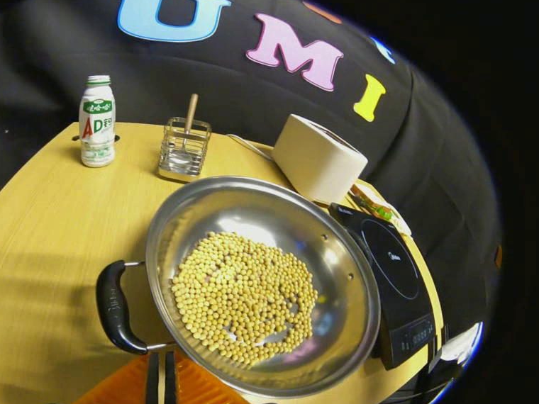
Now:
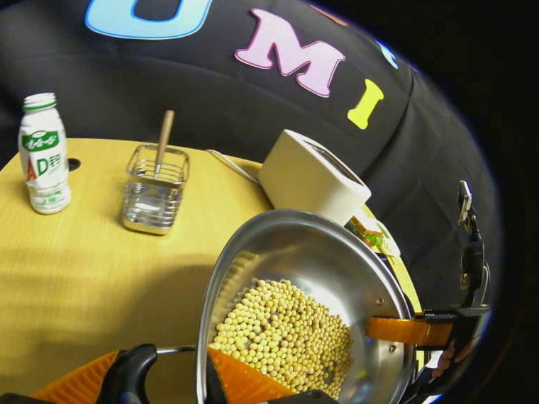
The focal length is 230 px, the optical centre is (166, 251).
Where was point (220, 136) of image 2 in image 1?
[238, 124]
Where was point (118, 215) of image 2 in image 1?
[154, 168]
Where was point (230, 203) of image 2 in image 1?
[247, 170]
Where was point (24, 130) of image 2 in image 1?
[87, 98]
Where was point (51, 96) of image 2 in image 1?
[106, 77]
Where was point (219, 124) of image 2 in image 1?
[237, 114]
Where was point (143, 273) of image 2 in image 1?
hidden
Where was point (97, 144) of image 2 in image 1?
[133, 127]
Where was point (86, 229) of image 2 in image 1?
[128, 177]
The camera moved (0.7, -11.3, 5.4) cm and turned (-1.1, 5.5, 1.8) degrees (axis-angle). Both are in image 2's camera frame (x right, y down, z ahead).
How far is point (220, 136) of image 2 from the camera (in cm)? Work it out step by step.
Same point in image 1: (238, 124)
Lens distortion: too large to triangulate
Depth ~ 59.3 cm
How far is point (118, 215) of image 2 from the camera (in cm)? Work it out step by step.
Same point in image 1: (154, 168)
Lens distortion: too large to triangulate
Depth ~ 33.6 cm
